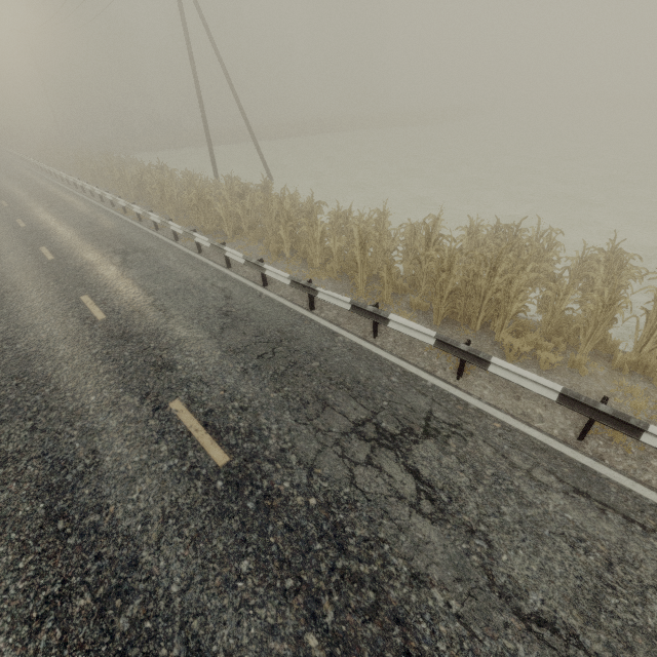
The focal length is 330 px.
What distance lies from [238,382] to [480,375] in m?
4.69

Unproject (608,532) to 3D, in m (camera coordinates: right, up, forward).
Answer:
(3.34, -2.44, 3.93)

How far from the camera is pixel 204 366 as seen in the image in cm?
662

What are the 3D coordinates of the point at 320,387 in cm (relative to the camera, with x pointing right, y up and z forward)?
(-14, -109, 604)

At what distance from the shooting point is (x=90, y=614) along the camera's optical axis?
353 cm

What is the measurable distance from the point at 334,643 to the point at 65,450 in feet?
15.8

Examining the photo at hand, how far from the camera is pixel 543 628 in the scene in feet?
10.6

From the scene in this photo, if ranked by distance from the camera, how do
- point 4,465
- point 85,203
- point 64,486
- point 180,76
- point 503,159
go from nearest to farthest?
point 64,486 → point 4,465 → point 85,203 → point 503,159 → point 180,76

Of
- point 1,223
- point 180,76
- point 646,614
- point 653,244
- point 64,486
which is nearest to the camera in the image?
point 646,614

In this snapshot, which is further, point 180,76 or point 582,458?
point 180,76

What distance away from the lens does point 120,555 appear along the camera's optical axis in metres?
3.95

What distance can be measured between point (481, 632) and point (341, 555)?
1.52 metres

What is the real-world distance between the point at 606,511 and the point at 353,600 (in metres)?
3.34

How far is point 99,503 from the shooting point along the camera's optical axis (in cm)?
448

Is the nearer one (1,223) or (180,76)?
(1,223)

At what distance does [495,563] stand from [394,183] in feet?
73.7

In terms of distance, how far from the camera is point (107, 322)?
320 inches

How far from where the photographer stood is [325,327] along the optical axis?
7.68 m

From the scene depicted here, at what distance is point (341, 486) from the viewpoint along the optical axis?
449 cm

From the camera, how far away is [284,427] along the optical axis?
5.32 meters

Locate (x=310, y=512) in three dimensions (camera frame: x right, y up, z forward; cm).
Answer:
(-23, -237, 422)
